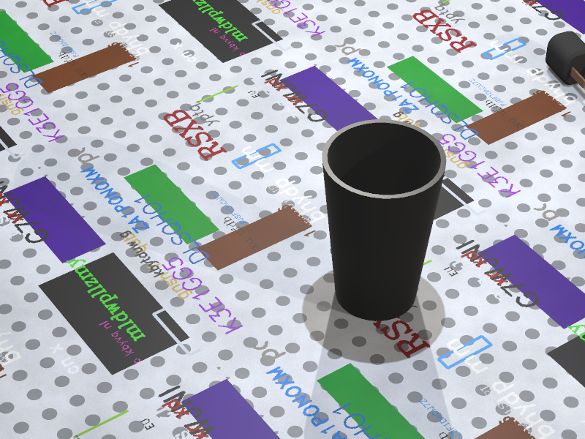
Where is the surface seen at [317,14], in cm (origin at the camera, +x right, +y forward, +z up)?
(1.9, 115.6, 15.0)

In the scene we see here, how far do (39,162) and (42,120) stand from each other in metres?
0.04

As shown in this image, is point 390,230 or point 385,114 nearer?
point 390,230

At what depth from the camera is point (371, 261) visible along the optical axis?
0.88 metres

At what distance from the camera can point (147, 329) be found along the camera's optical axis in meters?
0.92

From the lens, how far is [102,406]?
0.87 metres

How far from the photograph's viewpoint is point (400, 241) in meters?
0.87

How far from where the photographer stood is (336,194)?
86.2 cm

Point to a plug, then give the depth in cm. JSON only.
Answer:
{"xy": [567, 58], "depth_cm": 107.8}

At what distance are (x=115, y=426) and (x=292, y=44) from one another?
1.223ft

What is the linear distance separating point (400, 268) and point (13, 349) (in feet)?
0.74

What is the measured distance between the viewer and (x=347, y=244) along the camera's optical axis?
2.895 ft

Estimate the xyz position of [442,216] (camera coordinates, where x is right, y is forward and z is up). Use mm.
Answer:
(95, 992, 2)

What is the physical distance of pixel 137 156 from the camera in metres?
1.03

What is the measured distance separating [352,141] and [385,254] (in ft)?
0.23

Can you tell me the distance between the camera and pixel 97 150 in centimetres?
103.7

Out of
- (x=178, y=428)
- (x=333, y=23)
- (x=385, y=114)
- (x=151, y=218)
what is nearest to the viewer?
(x=178, y=428)

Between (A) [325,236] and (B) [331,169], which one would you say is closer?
(B) [331,169]
